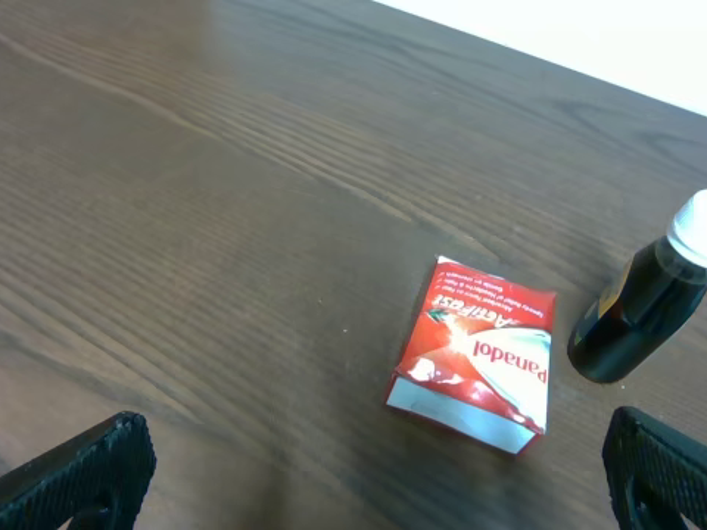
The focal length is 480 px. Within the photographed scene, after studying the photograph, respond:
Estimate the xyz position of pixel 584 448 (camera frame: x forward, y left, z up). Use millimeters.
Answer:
(236, -116, -93)

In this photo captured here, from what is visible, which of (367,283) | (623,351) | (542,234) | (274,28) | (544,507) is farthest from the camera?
(274,28)

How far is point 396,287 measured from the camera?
0.952 feet

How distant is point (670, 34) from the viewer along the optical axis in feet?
1.567

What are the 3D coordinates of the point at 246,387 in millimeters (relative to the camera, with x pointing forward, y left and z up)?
(236, 52, -60)

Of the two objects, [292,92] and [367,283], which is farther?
[292,92]

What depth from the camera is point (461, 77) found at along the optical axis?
19.16 inches

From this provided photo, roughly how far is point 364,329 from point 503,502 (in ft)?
0.358

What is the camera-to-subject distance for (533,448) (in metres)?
0.233

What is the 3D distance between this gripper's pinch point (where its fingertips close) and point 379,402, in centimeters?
14.9

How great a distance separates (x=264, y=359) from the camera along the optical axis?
0.247 meters

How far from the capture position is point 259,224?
31.0 cm

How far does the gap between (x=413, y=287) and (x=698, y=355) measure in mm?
181

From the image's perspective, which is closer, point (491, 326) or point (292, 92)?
point (491, 326)

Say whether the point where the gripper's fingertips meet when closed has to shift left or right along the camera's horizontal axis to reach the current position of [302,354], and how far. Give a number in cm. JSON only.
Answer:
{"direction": "left", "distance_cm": 2.8}

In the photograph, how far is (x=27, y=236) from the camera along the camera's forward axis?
0.280 m

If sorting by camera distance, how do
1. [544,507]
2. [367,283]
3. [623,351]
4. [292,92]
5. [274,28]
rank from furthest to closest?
1. [274,28]
2. [292,92]
3. [367,283]
4. [623,351]
5. [544,507]

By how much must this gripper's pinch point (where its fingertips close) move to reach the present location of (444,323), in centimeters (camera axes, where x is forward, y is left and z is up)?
(13.8, -4.3, 0.5)

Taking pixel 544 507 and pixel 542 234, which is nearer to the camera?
pixel 544 507

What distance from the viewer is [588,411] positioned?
250mm

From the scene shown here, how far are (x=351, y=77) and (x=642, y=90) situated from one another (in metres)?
0.334

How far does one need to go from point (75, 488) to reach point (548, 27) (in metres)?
0.601

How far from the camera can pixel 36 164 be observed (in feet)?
1.053

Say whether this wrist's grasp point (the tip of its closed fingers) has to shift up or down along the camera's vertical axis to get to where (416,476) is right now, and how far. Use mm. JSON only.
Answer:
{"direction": "down", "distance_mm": 63}

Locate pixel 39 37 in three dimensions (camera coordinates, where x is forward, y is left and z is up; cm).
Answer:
(42.7, 27.8, 20.1)

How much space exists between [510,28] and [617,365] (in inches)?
17.37

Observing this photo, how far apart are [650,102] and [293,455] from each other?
52.5 cm
